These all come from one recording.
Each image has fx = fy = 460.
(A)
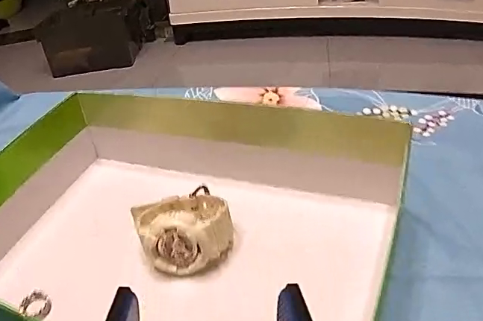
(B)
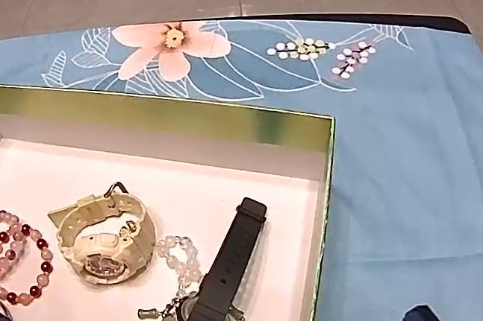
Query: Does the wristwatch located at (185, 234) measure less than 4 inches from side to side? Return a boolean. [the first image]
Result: True
